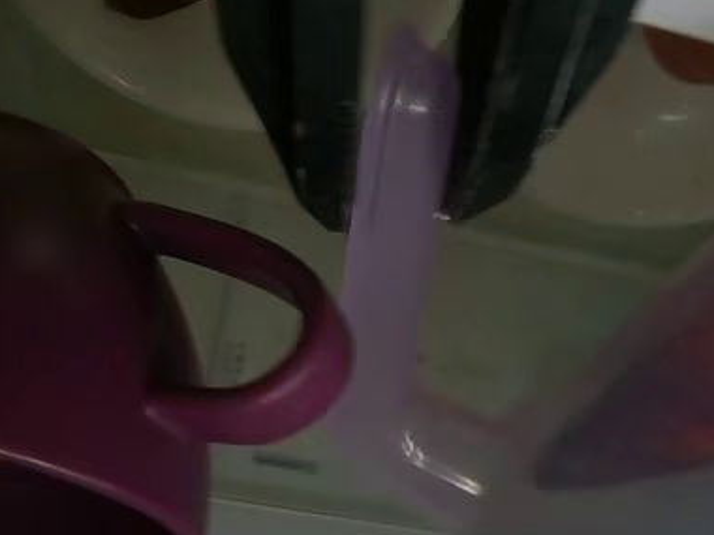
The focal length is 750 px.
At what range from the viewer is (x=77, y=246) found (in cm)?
12.3

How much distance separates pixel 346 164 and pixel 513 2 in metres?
0.03

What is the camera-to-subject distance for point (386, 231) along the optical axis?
0.10 m

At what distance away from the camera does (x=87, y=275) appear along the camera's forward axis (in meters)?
0.12

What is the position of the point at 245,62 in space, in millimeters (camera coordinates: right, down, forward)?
(-12, -21, 79)

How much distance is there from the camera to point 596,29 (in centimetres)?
7.4

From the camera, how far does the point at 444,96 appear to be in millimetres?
91

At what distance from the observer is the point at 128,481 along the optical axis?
0.11m

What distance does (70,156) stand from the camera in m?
0.14

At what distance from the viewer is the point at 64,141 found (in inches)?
5.80

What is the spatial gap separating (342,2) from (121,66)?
0.25 meters

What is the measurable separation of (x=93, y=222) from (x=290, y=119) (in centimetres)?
6.1

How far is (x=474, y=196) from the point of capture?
9.6 cm

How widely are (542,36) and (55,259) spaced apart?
0.268 feet

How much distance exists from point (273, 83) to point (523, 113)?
0.03 metres

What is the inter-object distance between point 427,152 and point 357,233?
0.01 metres

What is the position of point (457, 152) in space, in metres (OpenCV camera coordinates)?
(0.012, -0.014, 0.094)

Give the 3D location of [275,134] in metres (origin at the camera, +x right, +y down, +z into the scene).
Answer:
(-0.009, -0.015, 0.086)
